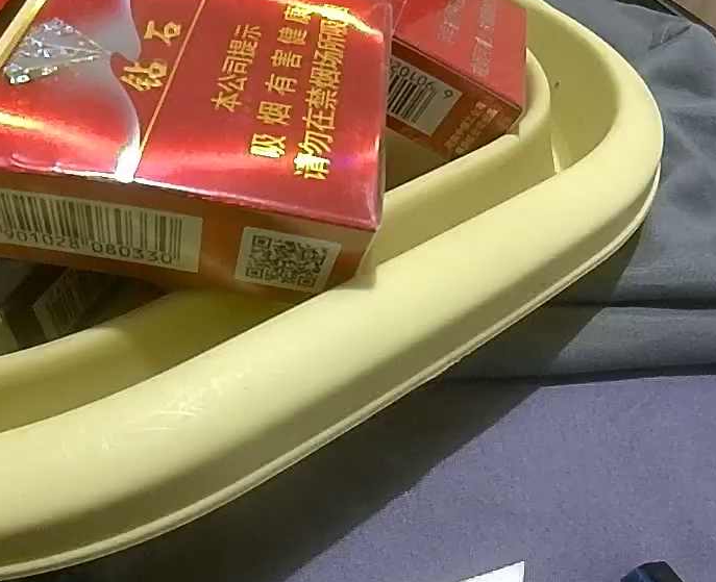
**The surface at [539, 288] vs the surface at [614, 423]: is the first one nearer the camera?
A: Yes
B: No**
A

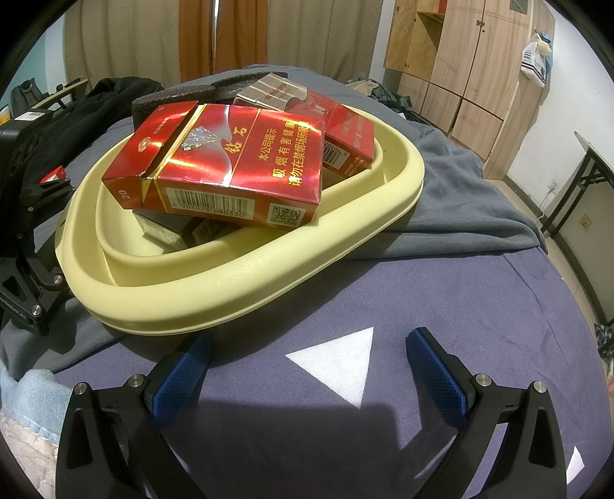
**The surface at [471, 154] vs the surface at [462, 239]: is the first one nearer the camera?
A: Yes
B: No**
B

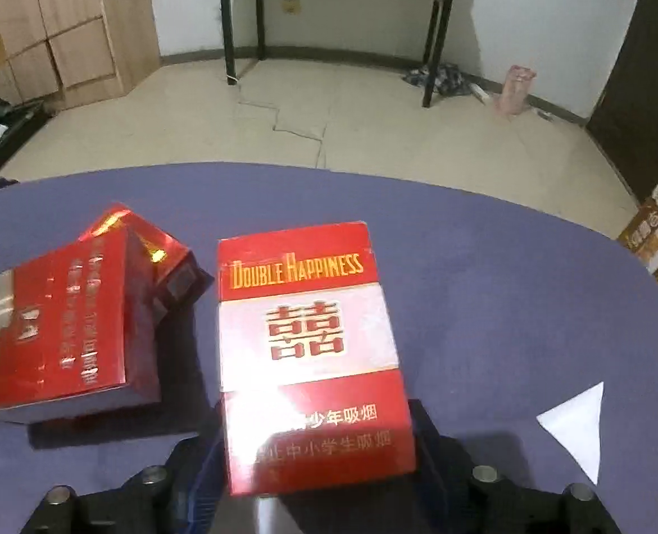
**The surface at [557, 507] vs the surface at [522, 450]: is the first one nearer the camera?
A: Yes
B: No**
A

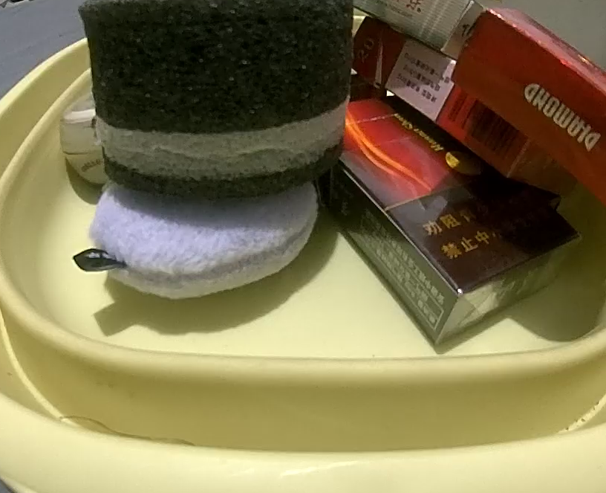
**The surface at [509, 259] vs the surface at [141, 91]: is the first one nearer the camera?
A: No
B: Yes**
A

